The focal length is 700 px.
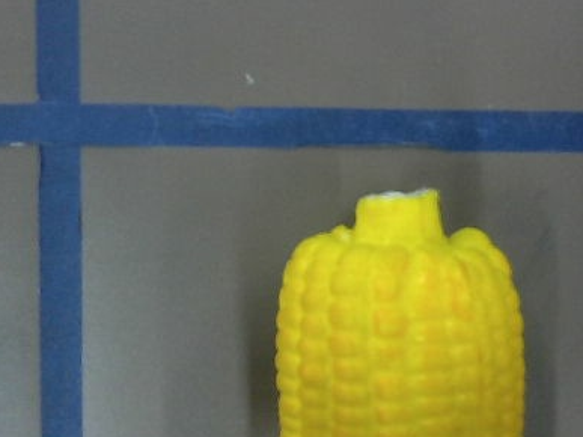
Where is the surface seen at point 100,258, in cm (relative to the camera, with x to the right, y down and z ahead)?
(-4.5, 1.0, 16.9)

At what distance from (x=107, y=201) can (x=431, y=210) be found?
77 millimetres

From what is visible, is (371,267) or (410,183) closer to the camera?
(371,267)

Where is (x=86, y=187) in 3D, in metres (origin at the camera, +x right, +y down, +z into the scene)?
(-0.048, -0.007, 0.168)

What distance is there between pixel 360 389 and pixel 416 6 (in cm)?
9.1

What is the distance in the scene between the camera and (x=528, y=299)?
0.550ft

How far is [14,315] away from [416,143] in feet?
0.341

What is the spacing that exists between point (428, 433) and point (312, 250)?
41 millimetres

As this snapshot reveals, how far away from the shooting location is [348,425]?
0.420 feet

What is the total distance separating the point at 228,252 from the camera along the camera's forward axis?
16.8 centimetres

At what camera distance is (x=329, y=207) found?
6.59 inches

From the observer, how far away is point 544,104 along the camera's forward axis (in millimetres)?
165

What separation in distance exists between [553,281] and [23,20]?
139 mm

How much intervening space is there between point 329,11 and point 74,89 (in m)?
0.062

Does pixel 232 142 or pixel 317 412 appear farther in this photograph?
pixel 232 142

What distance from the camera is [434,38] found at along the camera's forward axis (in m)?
0.165

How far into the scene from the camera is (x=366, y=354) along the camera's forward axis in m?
0.128

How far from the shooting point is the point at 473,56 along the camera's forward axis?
165mm

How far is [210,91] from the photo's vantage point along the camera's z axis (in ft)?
0.547

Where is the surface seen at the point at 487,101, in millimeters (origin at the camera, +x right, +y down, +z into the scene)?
(47, -28, 165)

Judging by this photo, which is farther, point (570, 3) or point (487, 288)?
point (570, 3)
